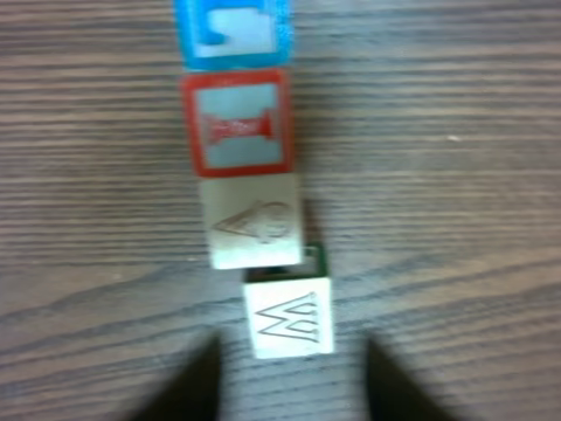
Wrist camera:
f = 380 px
can you tell me if the blue block at pixel (236, 30) is down or up from the red-faced block at pixel (236, 99) in the picture?
up
Is a finger opening of 60 mm too small for the red-faced block at pixel (236, 99)? Return a boolean.
false
